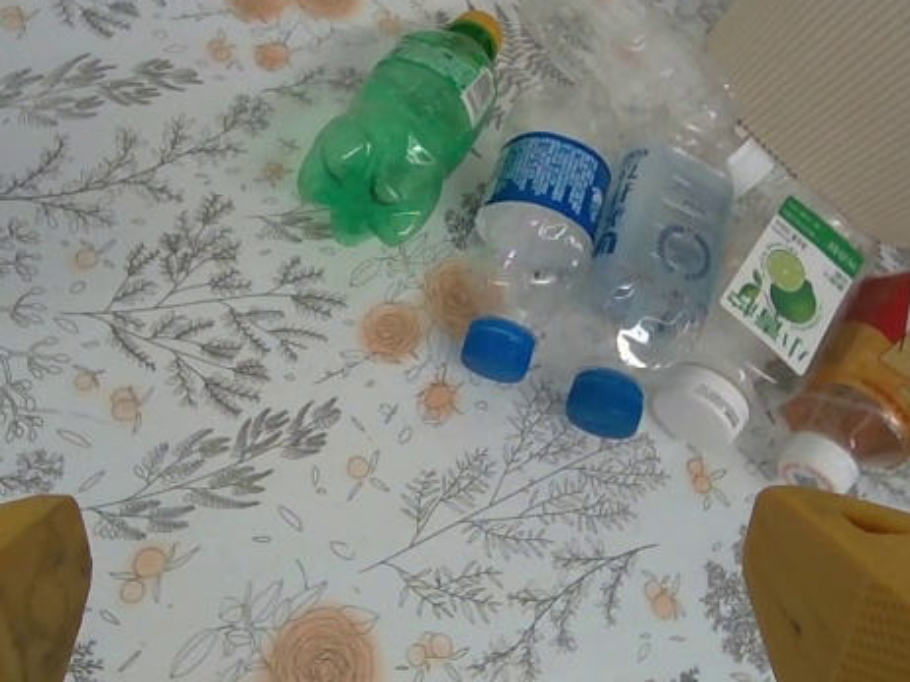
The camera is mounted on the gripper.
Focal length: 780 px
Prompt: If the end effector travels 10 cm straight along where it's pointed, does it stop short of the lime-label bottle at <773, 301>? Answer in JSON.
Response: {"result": true}

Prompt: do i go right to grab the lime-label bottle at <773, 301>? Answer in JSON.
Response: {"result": true}

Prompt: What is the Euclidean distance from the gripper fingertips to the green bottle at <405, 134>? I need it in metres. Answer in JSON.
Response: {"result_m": 0.250}

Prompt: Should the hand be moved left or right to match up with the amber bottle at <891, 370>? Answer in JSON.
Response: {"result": "right"}

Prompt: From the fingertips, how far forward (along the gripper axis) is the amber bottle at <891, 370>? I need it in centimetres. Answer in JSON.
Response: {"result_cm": 23.3}

